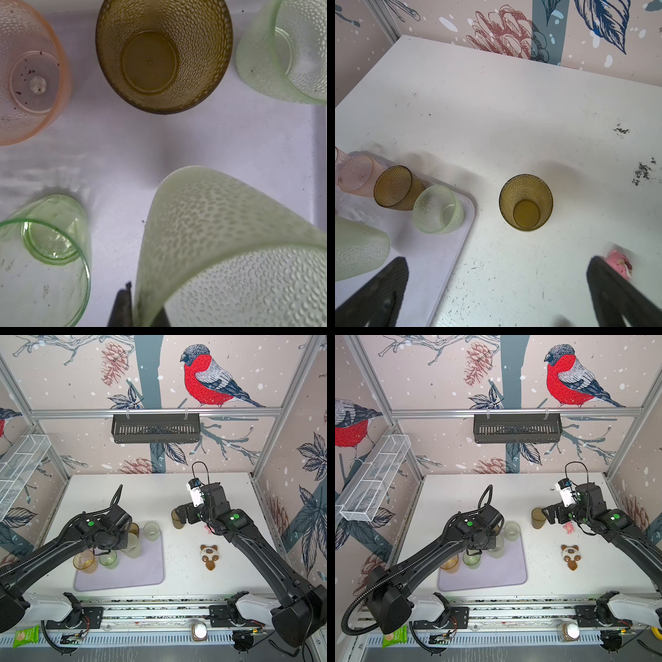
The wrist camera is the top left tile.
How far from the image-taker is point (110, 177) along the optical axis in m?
0.231

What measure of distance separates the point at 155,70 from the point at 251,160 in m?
0.108

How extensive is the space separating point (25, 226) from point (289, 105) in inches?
9.44

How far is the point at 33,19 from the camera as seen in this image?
140mm

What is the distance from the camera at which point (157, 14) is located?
0.612 feet

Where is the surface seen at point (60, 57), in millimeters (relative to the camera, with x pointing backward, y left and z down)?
(-138, 54, -52)

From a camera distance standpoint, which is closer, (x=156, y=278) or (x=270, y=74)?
(x=156, y=278)

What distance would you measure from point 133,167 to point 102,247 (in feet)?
0.233

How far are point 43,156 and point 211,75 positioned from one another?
14.6 cm

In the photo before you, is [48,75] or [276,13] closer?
[276,13]

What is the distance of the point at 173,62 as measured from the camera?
0.717 feet

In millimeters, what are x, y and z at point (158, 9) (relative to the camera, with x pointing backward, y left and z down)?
(-178, 4, -96)

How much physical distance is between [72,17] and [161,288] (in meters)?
0.199

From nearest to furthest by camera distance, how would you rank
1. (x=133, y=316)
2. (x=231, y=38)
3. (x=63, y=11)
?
(x=133, y=316)
(x=231, y=38)
(x=63, y=11)

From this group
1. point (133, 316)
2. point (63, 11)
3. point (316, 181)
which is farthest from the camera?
point (316, 181)

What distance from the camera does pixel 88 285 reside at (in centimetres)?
16.2

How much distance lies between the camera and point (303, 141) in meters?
0.248

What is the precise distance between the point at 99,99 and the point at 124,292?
15.8cm

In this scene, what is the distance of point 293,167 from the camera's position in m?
0.252

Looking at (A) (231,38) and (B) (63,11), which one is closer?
(A) (231,38)

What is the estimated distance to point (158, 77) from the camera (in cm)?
21.9

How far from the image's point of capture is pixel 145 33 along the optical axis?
0.210 meters

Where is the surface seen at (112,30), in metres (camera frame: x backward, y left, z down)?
(-0.159, 0.031, -0.074)
